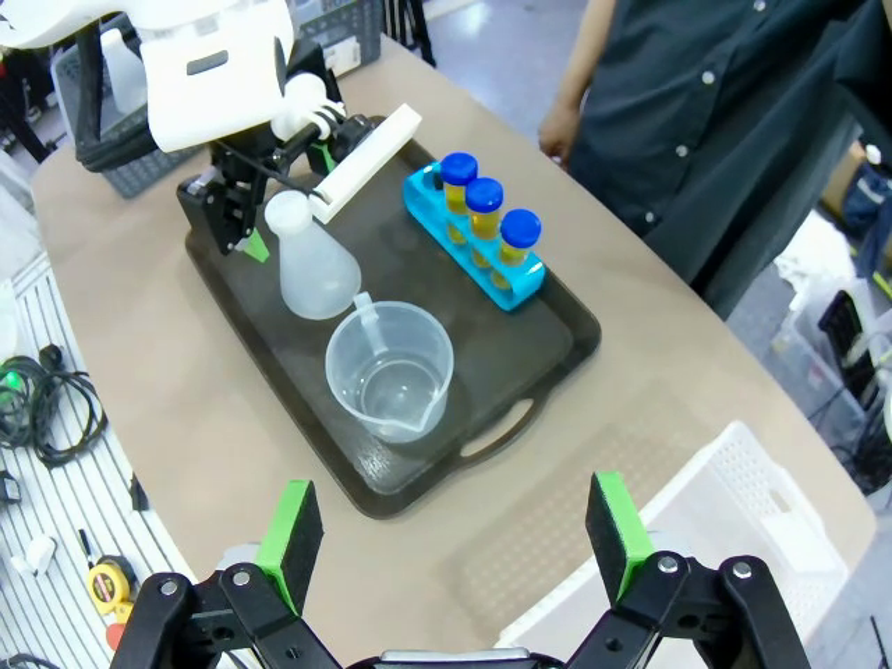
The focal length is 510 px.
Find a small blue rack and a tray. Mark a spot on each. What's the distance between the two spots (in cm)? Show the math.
Small blue rack: at (425, 202), depth: about 50.3 cm
Tray: at (512, 356), depth: about 49.2 cm
Difference across the image: about 17.8 cm
Depth difference = 50.3 - 49.2 = 1.1 cm
Total distance = sqrt(difference across the image^2 + depth difference^2) = sqrt(17.8^2 + 1.1^2) = 17.8 cm
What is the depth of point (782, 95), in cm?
36.1
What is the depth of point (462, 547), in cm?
43.1
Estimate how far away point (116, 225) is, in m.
0.560
